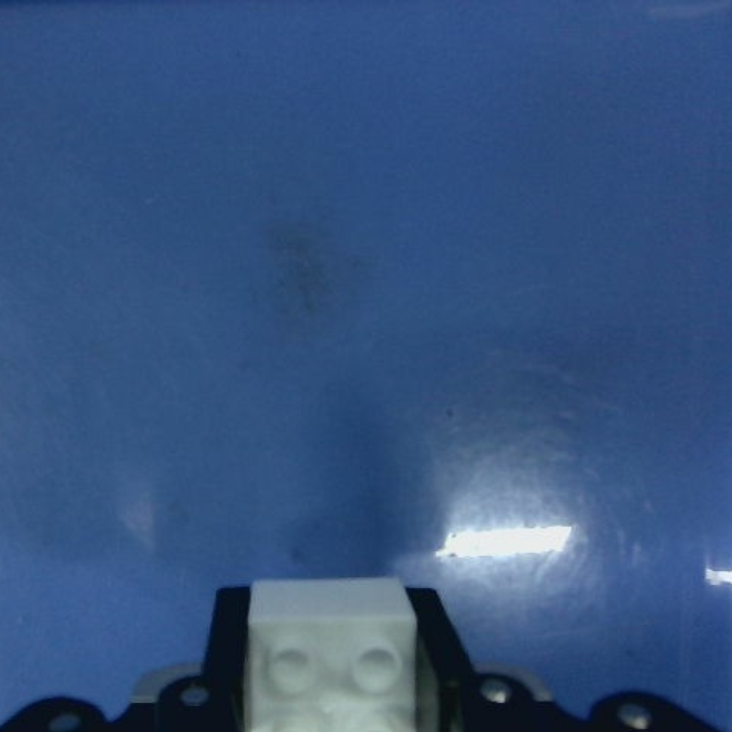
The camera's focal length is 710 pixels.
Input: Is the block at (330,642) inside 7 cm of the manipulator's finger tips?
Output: Yep
